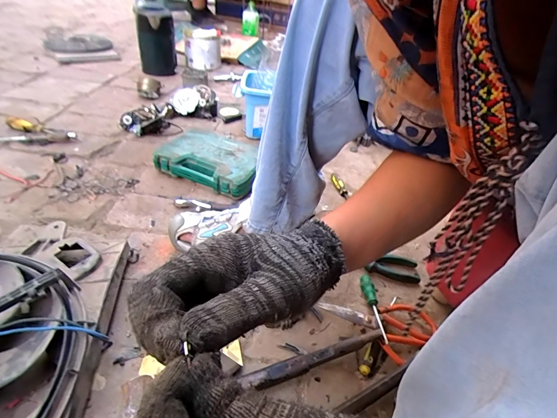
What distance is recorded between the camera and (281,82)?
14.58 inches

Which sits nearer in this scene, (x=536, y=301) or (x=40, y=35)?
(x=536, y=301)

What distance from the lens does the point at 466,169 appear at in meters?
0.256

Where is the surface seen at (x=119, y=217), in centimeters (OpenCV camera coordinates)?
(-33.3, 1.7, 66.6)

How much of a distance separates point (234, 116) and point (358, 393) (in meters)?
0.913

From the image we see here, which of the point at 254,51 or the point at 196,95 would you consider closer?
the point at 196,95

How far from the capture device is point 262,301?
0.596 feet

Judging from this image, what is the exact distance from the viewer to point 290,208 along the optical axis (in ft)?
1.657

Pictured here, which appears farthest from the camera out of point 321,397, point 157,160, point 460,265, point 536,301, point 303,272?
point 157,160

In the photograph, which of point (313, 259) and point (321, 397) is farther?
point (321, 397)

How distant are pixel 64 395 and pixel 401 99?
1.517ft

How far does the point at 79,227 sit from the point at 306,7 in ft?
1.890

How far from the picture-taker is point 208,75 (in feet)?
4.429

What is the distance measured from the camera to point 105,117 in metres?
1.041

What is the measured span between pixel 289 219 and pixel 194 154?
38.3cm

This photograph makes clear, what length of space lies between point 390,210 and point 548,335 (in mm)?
152

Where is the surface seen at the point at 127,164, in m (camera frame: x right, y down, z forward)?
(-0.394, -0.116, 0.829)

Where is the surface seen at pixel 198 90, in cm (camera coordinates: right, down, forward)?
(-27.3, -40.1, 107.9)

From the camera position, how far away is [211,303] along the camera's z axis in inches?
6.88

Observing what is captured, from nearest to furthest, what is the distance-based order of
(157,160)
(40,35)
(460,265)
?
(460,265) < (157,160) < (40,35)

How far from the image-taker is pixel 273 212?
0.488m

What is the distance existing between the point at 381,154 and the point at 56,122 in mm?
1009

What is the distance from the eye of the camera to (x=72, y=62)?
1.321 metres
